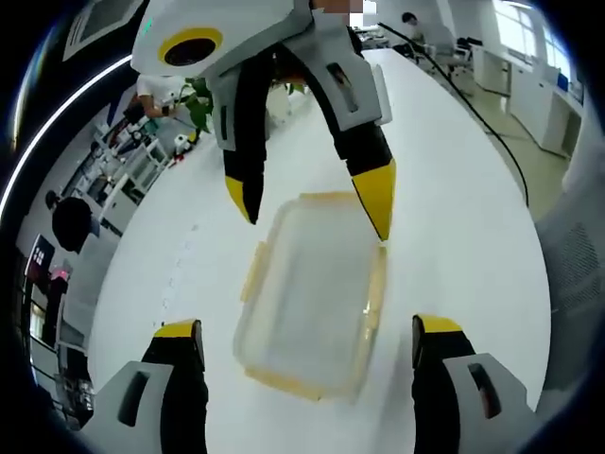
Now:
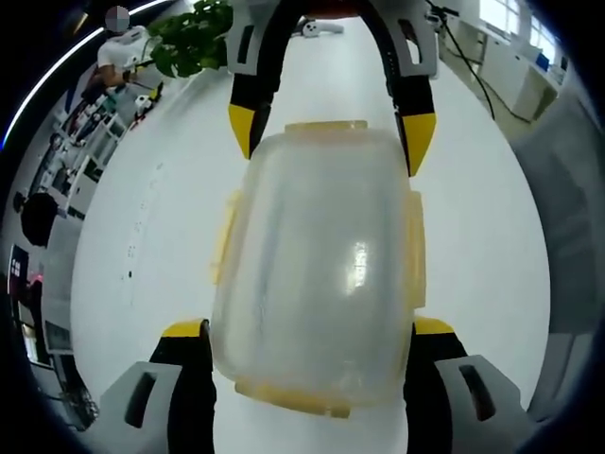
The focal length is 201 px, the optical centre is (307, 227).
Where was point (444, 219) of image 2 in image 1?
hidden
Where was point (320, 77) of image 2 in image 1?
hidden
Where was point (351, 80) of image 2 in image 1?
hidden
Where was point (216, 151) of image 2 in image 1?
[248, 232]
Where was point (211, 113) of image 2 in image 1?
hidden
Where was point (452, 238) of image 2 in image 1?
hidden
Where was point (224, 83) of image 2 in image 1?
hidden
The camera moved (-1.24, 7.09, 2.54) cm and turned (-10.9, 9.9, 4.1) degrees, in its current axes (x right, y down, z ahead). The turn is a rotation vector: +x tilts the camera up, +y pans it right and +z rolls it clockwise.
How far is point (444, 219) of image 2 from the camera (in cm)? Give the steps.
Match in image 1: hidden, so can't triangulate
Estimated depth ~ 15.7 cm
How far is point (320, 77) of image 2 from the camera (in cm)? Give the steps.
Match in image 1: hidden, so can't triangulate
Estimated depth ~ 28.7 cm
